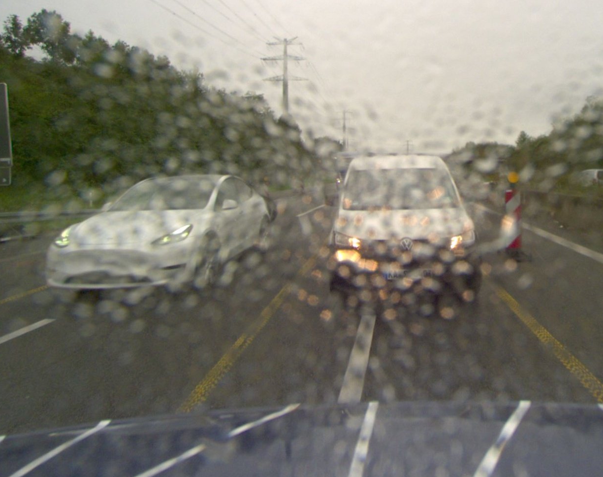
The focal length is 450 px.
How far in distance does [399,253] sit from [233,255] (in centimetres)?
350

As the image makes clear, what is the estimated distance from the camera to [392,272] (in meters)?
4.61

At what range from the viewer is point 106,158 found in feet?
111

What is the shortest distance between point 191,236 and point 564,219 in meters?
9.72

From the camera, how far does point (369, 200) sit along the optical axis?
6934mm

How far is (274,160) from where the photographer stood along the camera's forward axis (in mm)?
62060

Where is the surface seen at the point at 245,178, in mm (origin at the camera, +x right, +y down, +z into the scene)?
(-5628, -6708, 49609)

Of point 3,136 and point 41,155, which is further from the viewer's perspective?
point 41,155

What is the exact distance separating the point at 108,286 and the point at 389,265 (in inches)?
131

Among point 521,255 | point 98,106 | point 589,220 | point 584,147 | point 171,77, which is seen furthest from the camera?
point 584,147

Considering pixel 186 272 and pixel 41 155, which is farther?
pixel 41 155

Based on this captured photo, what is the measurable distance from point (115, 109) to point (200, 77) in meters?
33.9

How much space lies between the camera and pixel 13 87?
3139cm

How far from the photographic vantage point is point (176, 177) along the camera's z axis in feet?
132

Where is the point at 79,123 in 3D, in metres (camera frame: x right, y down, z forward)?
(-15.93, -8.63, 35.20)

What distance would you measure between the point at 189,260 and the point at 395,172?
2.95 metres

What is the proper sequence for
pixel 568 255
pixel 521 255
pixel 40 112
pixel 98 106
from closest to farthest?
pixel 521 255, pixel 568 255, pixel 40 112, pixel 98 106

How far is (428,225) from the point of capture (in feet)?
16.8

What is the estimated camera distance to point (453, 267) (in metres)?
4.55

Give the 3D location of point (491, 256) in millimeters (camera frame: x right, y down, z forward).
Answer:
(3415, 324, 7639)

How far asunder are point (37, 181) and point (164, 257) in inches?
1155

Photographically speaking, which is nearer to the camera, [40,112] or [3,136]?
[3,136]

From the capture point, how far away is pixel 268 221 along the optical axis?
31.0 ft
